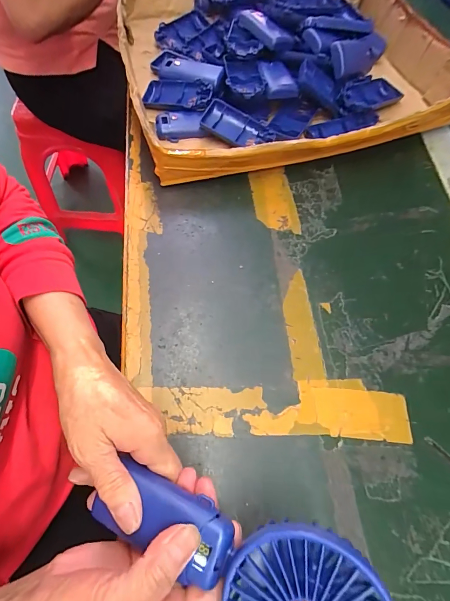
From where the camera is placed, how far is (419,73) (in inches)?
19.91

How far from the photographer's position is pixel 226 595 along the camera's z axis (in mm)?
184

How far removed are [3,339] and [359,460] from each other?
1.042 feet

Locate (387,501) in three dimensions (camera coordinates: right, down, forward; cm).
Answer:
(13.5, 17.4, 30.5)

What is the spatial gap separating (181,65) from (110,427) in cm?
48.8

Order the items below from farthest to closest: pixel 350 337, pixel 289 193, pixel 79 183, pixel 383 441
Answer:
pixel 79 183 → pixel 289 193 → pixel 350 337 → pixel 383 441

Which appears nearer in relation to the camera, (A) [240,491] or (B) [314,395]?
(A) [240,491]

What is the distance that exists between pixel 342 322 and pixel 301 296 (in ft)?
0.164

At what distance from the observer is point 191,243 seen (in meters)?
0.393

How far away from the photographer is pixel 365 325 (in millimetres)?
374

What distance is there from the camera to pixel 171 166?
38.7 centimetres

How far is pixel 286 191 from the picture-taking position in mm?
436

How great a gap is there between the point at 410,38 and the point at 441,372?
0.456 metres

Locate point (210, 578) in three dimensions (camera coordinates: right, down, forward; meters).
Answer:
(-0.010, 0.166, 0.193)

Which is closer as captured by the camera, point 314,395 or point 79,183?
point 314,395

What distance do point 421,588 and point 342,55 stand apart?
0.564 meters

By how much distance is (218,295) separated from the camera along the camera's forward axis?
0.370 meters

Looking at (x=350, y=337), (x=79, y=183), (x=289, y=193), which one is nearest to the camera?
(x=350, y=337)

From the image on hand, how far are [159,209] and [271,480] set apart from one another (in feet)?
1.037

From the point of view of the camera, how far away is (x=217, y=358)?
341 mm

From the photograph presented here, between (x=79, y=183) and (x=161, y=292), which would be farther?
(x=79, y=183)

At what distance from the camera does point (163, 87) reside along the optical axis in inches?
18.30

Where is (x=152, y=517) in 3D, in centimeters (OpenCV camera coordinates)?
(-4.8, 14.0, 20.3)
